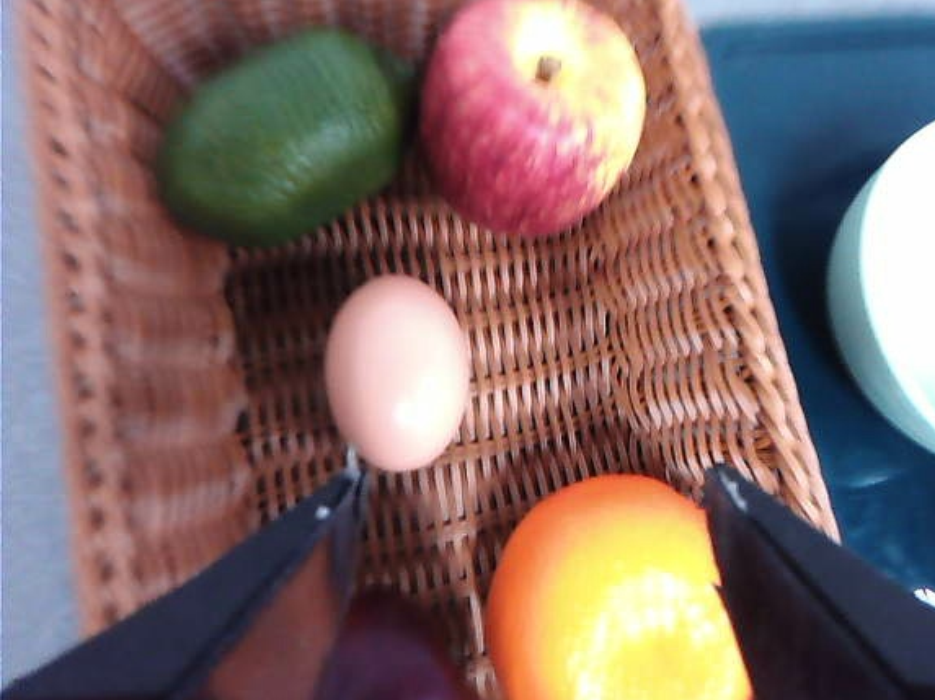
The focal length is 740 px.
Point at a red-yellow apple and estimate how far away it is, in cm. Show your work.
Location: (534, 111)
Opposite edges: (425, 75), (635, 151)
Size in the image = sqrt((635 - 425)**2 + (151 - 75)**2) = 223 px
Actual size ~ 6.7 cm
Distance = focal length * actual size / size in the image = 740 * 6.7 / 223 = 22.2 cm
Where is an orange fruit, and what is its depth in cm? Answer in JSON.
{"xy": [612, 593], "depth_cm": 19.8}
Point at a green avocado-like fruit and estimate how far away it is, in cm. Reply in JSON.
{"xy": [286, 134], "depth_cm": 20.7}
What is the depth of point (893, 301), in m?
0.316
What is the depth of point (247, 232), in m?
0.218
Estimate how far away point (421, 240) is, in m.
0.267
